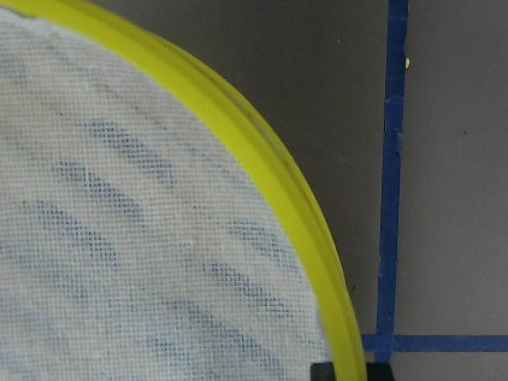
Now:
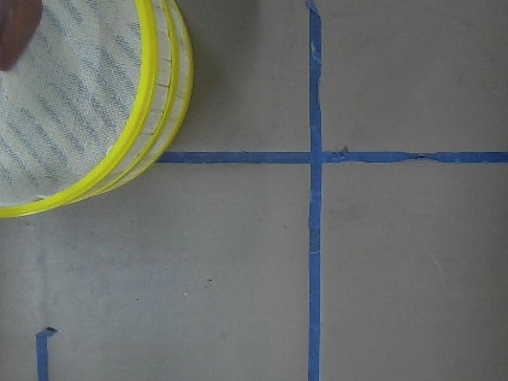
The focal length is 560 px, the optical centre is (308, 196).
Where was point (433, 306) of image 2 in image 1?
out of view
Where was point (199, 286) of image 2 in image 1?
out of view
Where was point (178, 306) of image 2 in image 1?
out of view
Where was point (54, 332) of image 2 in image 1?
out of view
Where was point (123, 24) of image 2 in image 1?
out of view
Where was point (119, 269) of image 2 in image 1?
out of view
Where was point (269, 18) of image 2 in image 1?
out of view
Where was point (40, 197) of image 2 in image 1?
out of view
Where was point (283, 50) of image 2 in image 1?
out of view
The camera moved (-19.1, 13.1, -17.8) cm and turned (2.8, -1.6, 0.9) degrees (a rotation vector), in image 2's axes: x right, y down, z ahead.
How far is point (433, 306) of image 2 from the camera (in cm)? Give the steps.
Match in image 1: out of view, so can't triangulate
Depth: about 50.5 cm
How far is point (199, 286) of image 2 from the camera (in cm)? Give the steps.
Match in image 1: out of view, so can't triangulate
Depth: about 50.2 cm
